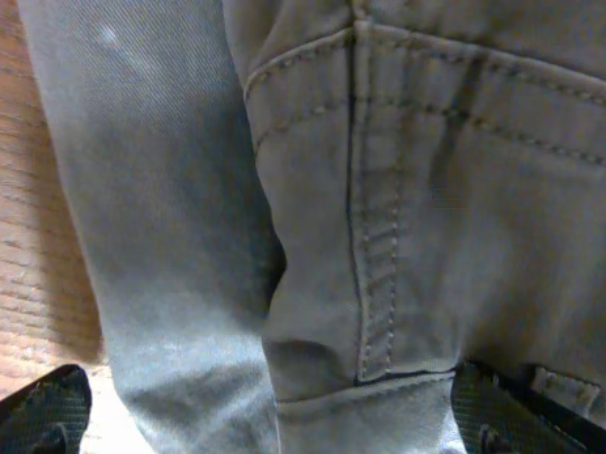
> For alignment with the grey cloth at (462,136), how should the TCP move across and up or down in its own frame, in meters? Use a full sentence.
The gripper is lined up with the grey cloth at (462,136) once it moves 0.037 meters to the right and 0.054 meters up.
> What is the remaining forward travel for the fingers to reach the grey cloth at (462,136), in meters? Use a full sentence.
For the fingertips to be even with the grey cloth at (462,136), the arm must advance 0.010 meters.
